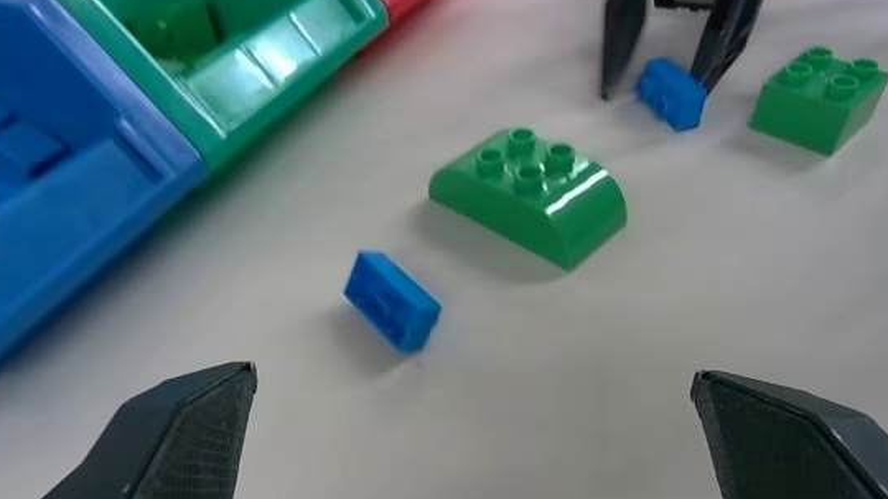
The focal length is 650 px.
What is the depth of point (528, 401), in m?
0.169
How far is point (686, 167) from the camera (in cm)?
23.1
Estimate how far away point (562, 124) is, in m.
0.255
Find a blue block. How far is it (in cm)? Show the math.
Position in the image: (391, 300)
Edge pixels: (371, 321), (410, 278)
Apparent span = sqrt((410 - 371)**2 + (321 - 278)**2) = 58 px
Actual span ~ 1.7 cm
Depth = focal length * actual span / apparent span = 650 * 1.7 / 58 = 19.1 cm
